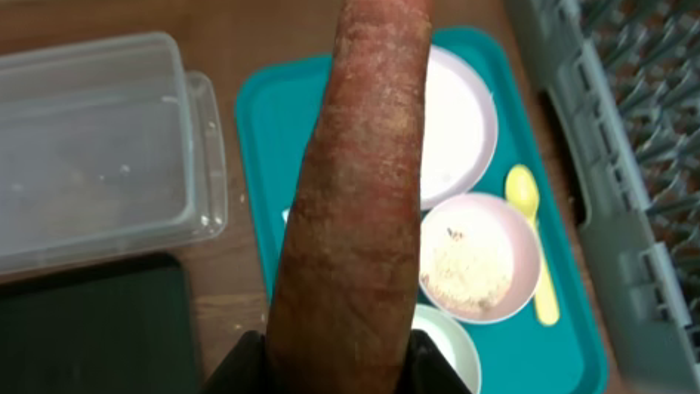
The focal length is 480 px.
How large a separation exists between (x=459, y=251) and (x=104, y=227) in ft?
1.21

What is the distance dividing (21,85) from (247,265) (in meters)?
0.29

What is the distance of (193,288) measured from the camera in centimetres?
48.8

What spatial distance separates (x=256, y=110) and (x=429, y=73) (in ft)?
0.64

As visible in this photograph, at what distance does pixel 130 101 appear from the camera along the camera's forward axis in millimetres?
526

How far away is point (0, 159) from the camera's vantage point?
20.11 inches

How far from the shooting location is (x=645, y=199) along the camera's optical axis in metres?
0.41

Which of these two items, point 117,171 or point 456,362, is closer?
point 456,362

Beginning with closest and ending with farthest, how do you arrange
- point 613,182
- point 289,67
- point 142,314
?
point 613,182
point 142,314
point 289,67

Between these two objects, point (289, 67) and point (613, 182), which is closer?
point (613, 182)

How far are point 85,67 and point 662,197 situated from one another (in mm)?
594

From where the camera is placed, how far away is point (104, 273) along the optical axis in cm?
48.7

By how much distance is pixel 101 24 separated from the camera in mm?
547

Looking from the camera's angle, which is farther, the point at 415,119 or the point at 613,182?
the point at 613,182

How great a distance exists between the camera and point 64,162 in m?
0.51

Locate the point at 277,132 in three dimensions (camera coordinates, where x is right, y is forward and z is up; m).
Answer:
(-0.079, 0.520, 0.070)

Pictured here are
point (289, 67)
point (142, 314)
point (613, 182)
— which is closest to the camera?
point (613, 182)

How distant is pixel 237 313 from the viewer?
483 millimetres

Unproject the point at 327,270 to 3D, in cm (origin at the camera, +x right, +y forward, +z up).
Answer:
(-0.4, 7.8, -1.2)

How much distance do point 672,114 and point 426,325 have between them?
349 millimetres

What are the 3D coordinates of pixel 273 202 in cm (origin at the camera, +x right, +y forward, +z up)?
(-8.2, 50.5, -0.5)

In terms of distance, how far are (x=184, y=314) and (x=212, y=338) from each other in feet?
0.12

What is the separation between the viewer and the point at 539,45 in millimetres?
511
